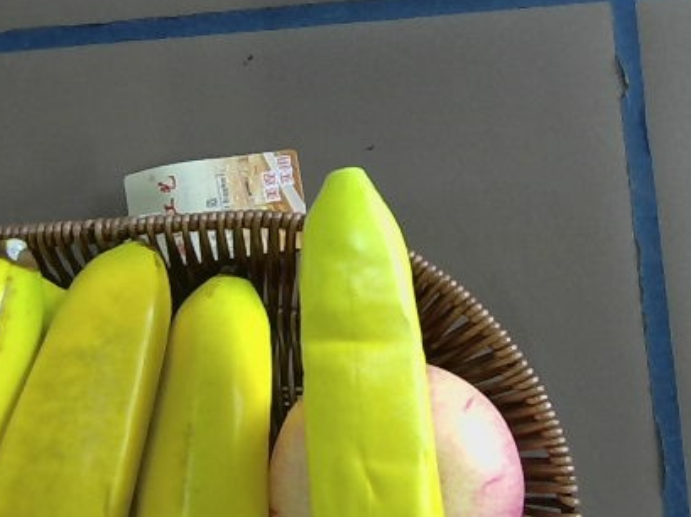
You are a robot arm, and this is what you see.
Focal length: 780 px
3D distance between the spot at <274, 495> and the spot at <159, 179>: 0.140 m.
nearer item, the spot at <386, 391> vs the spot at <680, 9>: The spot at <386, 391>.
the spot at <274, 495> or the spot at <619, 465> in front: The spot at <274, 495>.
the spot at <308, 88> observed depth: 0.330 m.
